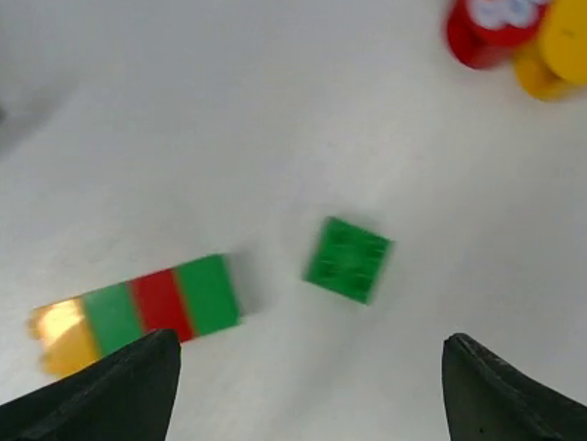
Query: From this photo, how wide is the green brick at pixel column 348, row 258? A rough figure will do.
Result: 3cm
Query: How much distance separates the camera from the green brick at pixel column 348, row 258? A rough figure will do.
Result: 25cm
